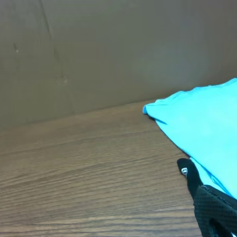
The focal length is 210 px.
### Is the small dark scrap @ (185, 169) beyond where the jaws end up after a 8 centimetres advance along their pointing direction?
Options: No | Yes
Yes

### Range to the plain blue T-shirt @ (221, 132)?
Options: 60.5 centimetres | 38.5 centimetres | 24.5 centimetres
38.5 centimetres

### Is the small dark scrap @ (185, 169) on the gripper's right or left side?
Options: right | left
right

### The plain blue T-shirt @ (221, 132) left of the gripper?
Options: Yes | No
No

